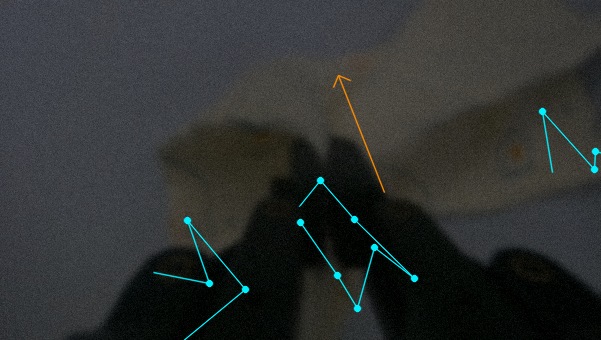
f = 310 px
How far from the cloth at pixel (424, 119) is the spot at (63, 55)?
0.242 m
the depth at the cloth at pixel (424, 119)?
0.172 m
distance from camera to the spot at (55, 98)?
0.199 m
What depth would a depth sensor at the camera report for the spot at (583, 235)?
0.177 m
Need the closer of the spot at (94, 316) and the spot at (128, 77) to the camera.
the spot at (94, 316)
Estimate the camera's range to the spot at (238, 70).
0.211 m
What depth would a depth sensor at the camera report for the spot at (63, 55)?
0.211 m
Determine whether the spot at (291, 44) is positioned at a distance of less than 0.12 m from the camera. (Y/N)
N
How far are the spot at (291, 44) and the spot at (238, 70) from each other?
0.042 m
